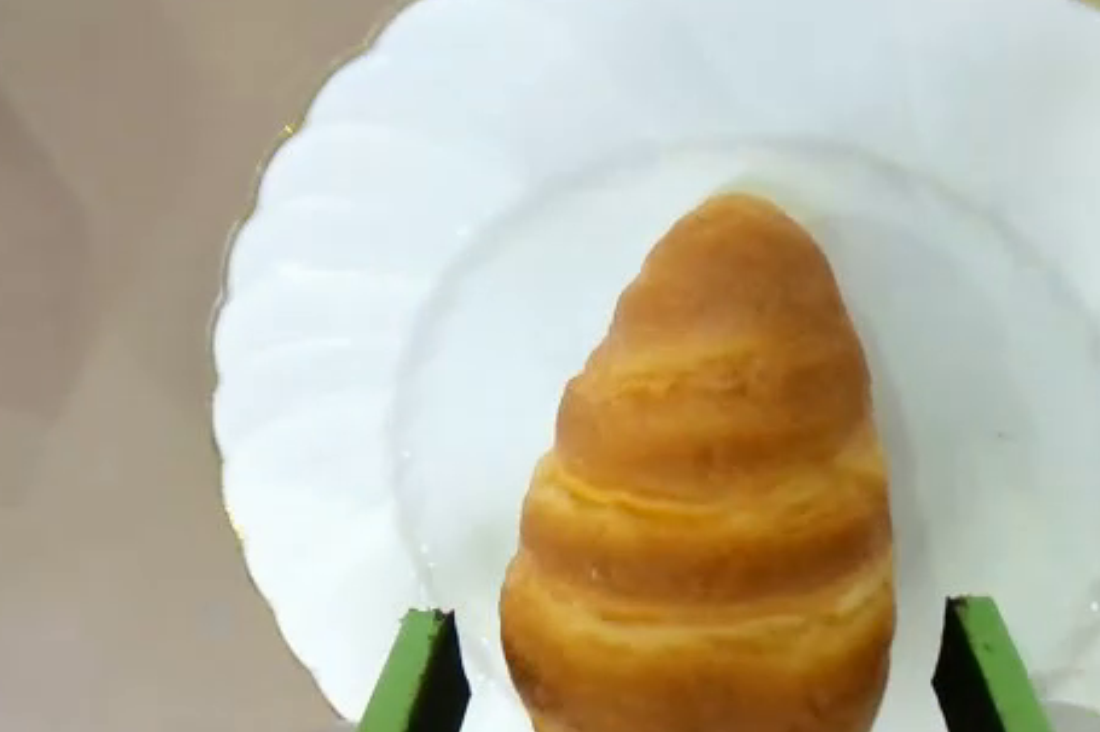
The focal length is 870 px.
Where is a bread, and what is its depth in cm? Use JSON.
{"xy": [709, 515], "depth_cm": 12.4}
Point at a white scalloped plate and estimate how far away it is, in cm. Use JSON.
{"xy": [1096, 102], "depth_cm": 11.4}
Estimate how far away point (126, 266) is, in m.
0.177
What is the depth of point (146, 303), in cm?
17.9
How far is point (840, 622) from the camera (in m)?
0.127
